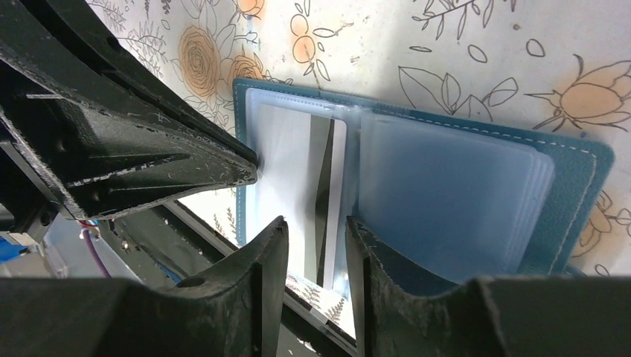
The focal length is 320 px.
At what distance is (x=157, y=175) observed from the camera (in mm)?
152

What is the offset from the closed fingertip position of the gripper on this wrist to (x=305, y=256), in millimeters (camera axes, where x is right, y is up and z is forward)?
(-6, -21, 20)

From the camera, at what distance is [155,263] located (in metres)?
0.321

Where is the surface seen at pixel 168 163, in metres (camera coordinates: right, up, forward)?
(-0.069, 0.009, 0.147)

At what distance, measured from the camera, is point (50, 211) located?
14.0cm

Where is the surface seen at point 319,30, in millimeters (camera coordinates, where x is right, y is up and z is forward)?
(0, 63, 133)

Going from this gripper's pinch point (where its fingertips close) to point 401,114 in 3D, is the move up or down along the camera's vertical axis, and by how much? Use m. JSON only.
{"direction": "up", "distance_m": 0.044}

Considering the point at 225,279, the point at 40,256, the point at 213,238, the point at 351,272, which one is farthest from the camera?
the point at 40,256

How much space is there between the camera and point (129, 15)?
21.6 cm

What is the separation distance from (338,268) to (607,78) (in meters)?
0.121

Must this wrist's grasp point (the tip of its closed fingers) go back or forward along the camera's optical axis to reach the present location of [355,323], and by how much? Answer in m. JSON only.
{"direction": "back", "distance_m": 0.037}

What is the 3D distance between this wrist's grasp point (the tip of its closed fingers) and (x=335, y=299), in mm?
57

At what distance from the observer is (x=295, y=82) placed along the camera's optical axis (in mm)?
149

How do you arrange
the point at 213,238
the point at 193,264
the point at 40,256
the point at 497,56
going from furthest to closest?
the point at 40,256, the point at 193,264, the point at 213,238, the point at 497,56

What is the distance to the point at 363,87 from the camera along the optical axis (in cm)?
12.9

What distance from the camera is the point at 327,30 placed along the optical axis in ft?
0.429

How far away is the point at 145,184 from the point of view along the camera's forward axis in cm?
15.6

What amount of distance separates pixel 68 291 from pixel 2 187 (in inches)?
5.26

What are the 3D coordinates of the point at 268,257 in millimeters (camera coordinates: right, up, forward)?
(-15, -22, 95)

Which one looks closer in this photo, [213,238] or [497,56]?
[497,56]

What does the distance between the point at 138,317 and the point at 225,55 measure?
0.163 metres

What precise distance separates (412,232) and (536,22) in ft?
0.254

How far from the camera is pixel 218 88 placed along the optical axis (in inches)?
7.21

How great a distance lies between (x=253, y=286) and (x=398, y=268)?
0.037 meters

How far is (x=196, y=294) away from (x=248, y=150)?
109 millimetres

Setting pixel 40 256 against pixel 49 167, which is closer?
pixel 49 167

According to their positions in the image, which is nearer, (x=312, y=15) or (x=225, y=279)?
(x=225, y=279)
